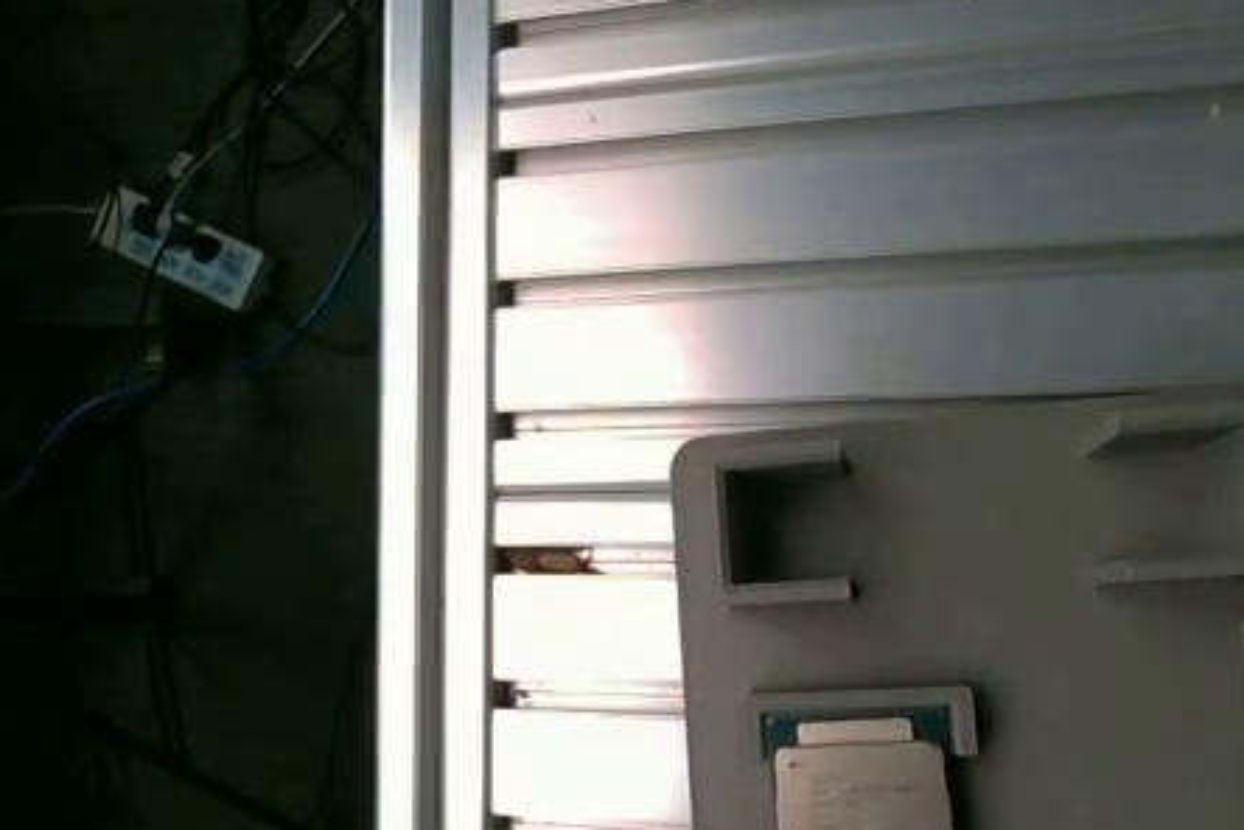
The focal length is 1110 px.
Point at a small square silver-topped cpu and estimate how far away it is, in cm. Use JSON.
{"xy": [861, 808], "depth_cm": 27.9}
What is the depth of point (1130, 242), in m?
0.283
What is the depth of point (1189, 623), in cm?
27.4
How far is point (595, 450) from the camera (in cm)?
32.0
